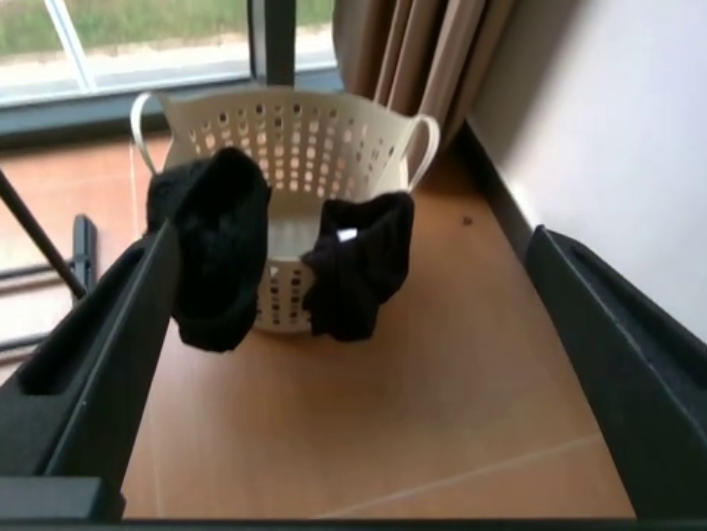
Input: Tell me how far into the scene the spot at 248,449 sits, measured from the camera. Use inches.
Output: 32.1 inches
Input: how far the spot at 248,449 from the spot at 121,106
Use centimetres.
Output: 95.1 centimetres
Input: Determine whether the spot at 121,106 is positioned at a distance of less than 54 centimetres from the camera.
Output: No
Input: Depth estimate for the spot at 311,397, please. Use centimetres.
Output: 88.7 centimetres
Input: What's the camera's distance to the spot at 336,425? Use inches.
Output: 33.9 inches
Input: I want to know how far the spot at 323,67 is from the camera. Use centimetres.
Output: 133.0 centimetres
